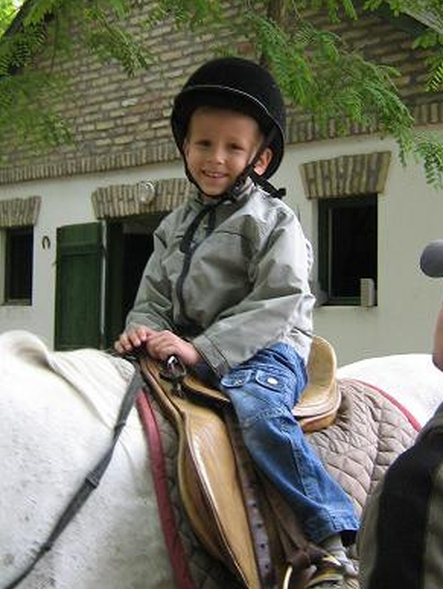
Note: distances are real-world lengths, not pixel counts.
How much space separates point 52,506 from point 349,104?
10.7 ft

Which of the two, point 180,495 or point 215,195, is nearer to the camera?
point 180,495

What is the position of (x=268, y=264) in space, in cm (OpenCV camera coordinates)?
(11, -7, 235)

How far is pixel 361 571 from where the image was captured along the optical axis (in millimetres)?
1459

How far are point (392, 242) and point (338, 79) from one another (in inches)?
133

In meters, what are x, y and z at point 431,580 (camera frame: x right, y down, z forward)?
(0.28, 0.38, 1.33)

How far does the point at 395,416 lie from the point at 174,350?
2.57 ft

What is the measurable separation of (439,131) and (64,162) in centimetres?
459

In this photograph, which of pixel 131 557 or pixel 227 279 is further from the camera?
pixel 227 279

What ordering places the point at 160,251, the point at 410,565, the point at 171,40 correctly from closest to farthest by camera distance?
1. the point at 410,565
2. the point at 160,251
3. the point at 171,40

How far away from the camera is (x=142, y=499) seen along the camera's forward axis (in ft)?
6.47

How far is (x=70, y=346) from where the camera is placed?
10.6m

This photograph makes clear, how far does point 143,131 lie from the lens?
1011cm

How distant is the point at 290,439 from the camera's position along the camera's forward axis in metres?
2.08

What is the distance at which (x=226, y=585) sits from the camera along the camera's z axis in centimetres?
196

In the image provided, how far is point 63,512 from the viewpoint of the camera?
1.86 meters

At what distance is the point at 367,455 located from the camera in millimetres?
2427

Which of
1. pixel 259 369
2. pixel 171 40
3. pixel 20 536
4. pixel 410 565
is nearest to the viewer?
pixel 410 565

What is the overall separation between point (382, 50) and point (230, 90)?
6201 millimetres

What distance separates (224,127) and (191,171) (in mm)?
148

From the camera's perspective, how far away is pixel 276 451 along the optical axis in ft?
6.79

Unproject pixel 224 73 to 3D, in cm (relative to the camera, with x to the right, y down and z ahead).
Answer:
(1, -57, 250)

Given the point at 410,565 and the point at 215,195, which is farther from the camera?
the point at 215,195
